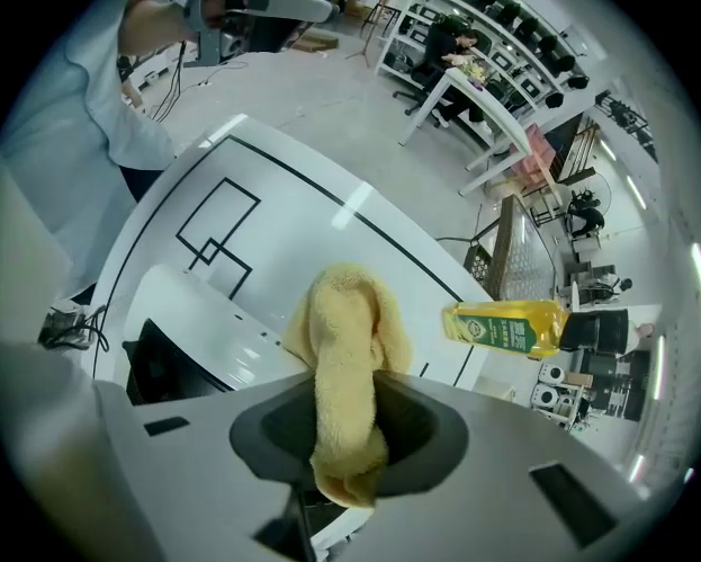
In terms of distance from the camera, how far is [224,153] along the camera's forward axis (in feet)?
0.597

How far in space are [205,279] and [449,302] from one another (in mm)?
328

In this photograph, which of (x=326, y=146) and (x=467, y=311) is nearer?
(x=467, y=311)

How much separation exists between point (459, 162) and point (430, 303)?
224.5 cm

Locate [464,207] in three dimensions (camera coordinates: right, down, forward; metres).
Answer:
(1.118, -0.731, 1.421)

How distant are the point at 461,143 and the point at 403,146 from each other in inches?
45.44

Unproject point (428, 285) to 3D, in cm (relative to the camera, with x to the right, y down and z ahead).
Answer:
(11.1, 0.6, 22.9)

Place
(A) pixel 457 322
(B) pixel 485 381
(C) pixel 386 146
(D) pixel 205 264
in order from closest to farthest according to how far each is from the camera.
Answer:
1. (D) pixel 205 264
2. (A) pixel 457 322
3. (B) pixel 485 381
4. (C) pixel 386 146

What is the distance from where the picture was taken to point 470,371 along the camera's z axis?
0.233m

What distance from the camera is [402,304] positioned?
0.216 meters

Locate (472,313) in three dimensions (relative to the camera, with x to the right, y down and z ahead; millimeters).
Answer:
(147, 39, 177)

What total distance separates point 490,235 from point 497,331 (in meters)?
1.966

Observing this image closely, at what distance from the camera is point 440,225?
1305mm

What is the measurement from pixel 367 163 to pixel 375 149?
21.4cm

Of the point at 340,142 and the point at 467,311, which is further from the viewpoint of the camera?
the point at 340,142

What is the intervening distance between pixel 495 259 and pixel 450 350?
1.809ft

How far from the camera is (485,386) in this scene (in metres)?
0.960

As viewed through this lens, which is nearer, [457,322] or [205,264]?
[205,264]

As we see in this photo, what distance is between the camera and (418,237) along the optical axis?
0.775ft

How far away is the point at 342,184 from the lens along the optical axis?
21.8 cm

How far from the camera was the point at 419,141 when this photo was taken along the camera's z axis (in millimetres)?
1414

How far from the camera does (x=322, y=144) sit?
1.142 m

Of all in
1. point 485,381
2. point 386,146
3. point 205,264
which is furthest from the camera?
point 386,146
